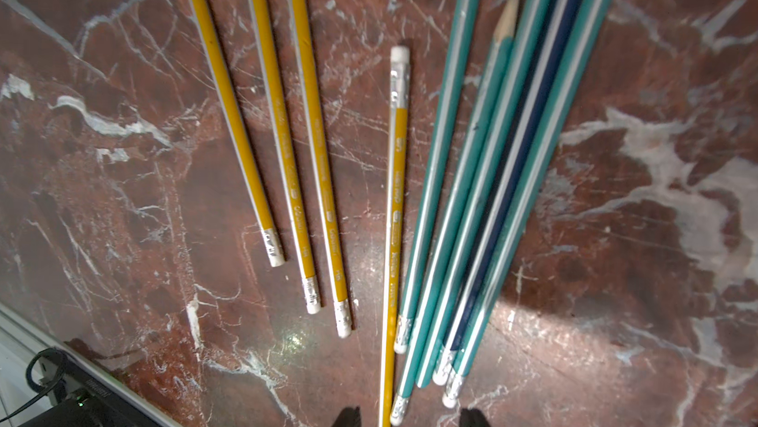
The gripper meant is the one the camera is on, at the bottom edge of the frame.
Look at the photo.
The alignment correction needed for the pencils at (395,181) in the end effector's frame is 0.7 centimeters left and 5.3 centimeters up.
Projected onto the approach axis, the distance from the fingertips to the pencils comes to 6.1 centimeters.
